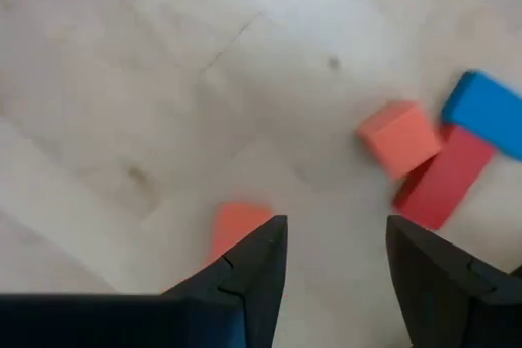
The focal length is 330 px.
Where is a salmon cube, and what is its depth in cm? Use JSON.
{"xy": [400, 138], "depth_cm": 16.5}
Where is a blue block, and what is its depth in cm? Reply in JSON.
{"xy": [502, 116], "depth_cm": 18.0}
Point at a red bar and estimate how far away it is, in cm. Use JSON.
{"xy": [445, 178], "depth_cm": 18.9}
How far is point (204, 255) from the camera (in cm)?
21.1
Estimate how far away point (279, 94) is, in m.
0.18
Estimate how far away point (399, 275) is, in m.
0.09
